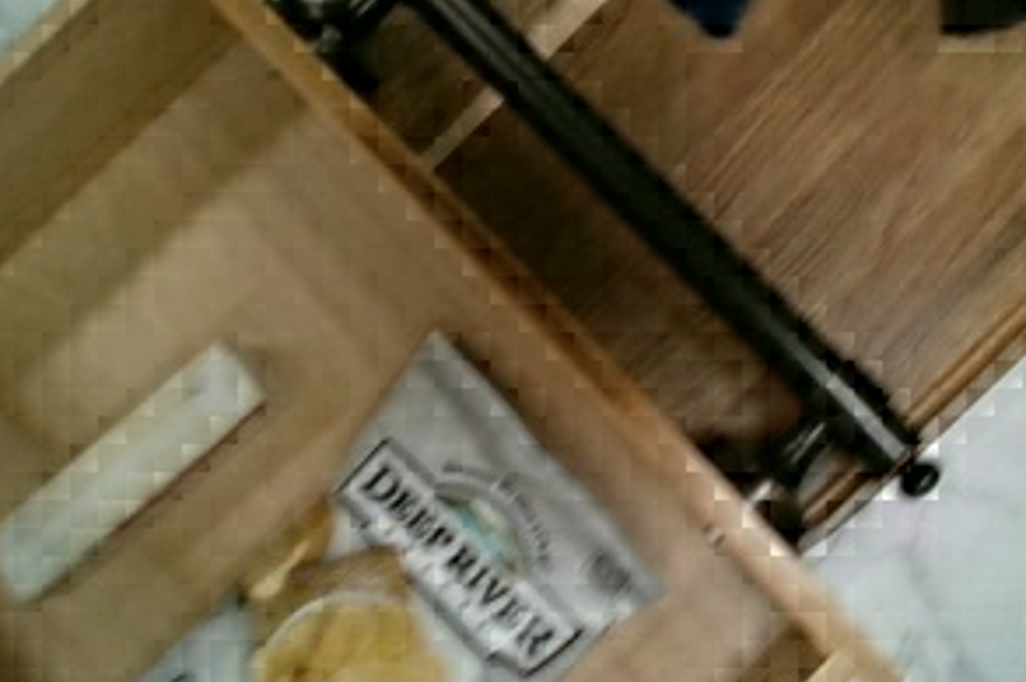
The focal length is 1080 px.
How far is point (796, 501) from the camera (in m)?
0.36
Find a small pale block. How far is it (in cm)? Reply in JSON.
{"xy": [120, 470], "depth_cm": 39.9}
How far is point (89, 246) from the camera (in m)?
0.45
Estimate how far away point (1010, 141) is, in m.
0.44
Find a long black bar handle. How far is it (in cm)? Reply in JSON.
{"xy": [628, 190], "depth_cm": 37.6}
